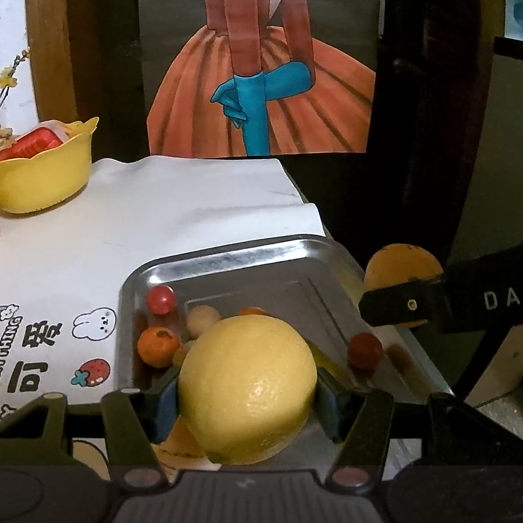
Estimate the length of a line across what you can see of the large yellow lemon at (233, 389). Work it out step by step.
Real size ≈ 5.0 cm
Edge pixels: (178, 389), (315, 389)
Size in the image = 315 − 178 = 137 px
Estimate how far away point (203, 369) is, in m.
0.122
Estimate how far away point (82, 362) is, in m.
0.244
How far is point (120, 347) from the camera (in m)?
0.245
